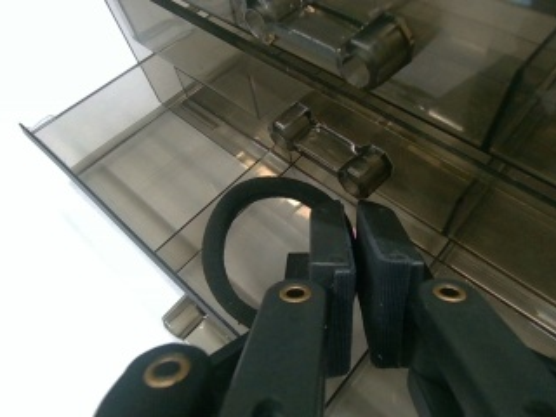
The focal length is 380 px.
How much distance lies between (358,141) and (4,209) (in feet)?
0.526

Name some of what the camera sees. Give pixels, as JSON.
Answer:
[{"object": "black ring", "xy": [221, 237]}]

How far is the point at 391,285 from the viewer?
0.073m

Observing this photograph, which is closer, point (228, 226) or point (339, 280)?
point (339, 280)

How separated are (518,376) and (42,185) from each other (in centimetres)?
19.2

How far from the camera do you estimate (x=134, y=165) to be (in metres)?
0.174

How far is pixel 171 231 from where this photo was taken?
0.153m

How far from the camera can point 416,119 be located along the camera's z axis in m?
0.078

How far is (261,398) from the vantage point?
49 millimetres

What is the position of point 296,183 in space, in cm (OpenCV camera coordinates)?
(0.5, -0.7, 10.0)

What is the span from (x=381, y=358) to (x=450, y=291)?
22 millimetres

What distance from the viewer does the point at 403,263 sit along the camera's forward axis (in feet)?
0.236

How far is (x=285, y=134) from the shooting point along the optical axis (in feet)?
0.340

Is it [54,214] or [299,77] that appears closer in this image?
[299,77]

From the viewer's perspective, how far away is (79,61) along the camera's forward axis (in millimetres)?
226

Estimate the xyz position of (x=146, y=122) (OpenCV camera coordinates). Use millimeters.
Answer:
(-62, -41, 184)

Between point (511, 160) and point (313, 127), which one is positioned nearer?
point (511, 160)

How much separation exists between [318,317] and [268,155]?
0.112m
